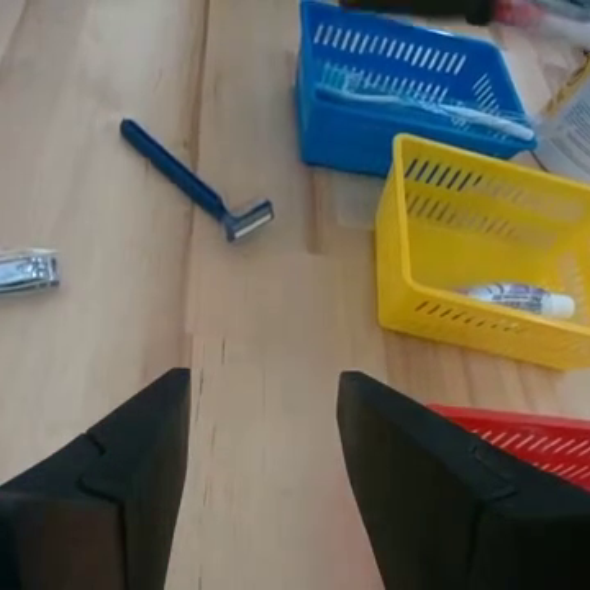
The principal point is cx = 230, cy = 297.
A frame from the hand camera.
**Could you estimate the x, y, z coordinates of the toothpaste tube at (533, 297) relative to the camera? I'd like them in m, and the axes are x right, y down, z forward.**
(0.180, -0.001, 0.308)

